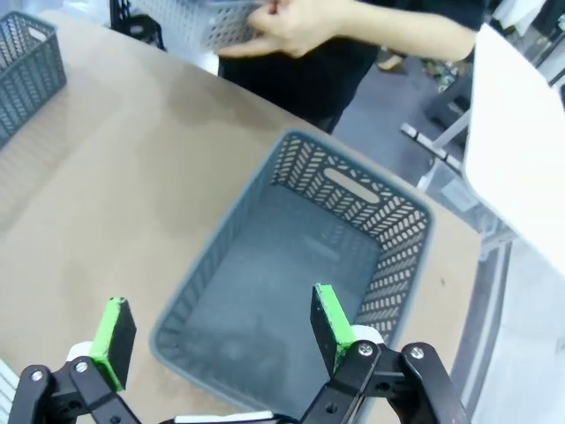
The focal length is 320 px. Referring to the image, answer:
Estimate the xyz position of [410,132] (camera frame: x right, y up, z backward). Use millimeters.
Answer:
(704, 474, -1615)

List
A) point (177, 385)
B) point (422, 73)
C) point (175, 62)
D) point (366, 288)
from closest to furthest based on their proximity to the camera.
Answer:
point (177, 385), point (366, 288), point (175, 62), point (422, 73)

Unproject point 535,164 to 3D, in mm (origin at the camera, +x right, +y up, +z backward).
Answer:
(727, 154, -700)

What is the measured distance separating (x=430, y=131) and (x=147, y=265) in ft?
5.864

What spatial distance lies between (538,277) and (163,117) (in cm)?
169.7

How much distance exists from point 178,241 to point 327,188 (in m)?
0.224

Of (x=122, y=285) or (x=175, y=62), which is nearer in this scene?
(x=122, y=285)

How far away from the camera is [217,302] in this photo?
15.99 inches

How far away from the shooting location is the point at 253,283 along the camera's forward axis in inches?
16.74

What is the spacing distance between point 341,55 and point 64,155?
19.61 inches

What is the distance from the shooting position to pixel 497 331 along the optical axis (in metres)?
1.312

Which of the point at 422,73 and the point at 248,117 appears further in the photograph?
the point at 422,73

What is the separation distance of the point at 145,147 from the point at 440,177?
1.459 m

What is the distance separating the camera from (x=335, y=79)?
21.66 inches

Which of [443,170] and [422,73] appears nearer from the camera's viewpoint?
[443,170]

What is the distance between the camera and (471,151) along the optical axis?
24.91 inches

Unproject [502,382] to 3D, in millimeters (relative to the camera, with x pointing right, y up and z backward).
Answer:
(1043, -778, -1101)

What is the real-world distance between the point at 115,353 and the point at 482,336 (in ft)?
5.679

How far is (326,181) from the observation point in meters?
0.436

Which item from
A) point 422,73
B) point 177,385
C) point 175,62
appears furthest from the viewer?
point 422,73

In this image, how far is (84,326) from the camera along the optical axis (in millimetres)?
359

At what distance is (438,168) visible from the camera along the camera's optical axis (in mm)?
1507

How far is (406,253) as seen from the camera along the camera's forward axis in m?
0.403
